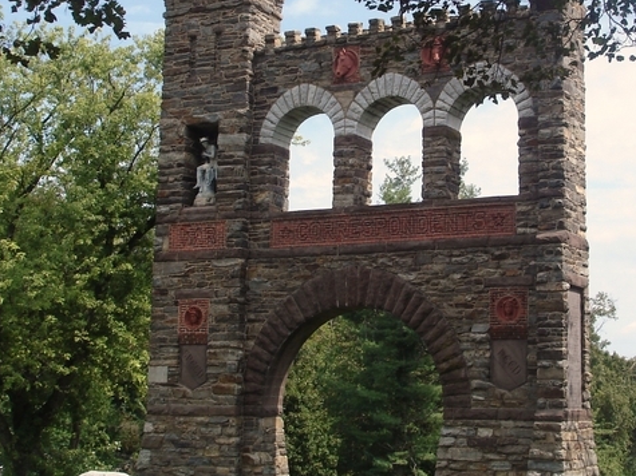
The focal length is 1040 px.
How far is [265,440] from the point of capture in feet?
60.1

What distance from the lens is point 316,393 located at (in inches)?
1228

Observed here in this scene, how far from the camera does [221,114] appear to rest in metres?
19.2

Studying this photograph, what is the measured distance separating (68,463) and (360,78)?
40.5 feet

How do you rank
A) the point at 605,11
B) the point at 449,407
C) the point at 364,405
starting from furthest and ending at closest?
1. the point at 364,405
2. the point at 449,407
3. the point at 605,11

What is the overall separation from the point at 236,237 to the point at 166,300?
6.02 feet

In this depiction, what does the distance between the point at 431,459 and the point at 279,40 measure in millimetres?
16863

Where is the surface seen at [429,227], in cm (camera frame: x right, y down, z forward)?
(182, -16, 1700)

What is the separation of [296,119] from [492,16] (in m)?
9.58

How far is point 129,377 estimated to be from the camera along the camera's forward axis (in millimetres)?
24242

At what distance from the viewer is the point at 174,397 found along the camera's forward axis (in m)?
19.0

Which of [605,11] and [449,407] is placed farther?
[449,407]

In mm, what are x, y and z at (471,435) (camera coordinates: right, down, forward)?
(2395, 3067, 16185)

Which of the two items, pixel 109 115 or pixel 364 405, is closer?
pixel 109 115

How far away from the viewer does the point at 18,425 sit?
24600 mm

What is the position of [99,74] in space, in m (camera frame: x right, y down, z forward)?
(-5.12, -3.87, 24.85)

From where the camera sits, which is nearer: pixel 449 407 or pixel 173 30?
pixel 449 407

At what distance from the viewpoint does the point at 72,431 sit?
2634 cm

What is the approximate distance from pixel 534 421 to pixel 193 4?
399 inches

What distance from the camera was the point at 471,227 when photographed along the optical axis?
16.7 meters

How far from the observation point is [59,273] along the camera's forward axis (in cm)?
2243

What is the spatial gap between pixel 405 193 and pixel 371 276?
21175 mm

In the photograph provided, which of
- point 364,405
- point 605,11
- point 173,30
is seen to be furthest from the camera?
point 364,405
